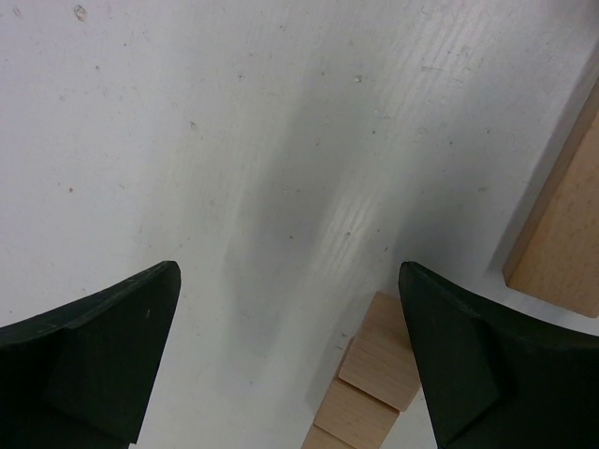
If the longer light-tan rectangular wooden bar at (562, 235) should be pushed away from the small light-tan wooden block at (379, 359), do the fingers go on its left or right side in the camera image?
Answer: Left
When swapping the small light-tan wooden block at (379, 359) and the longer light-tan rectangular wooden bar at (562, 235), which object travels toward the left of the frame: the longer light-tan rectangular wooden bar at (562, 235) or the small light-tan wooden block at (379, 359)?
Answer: The longer light-tan rectangular wooden bar
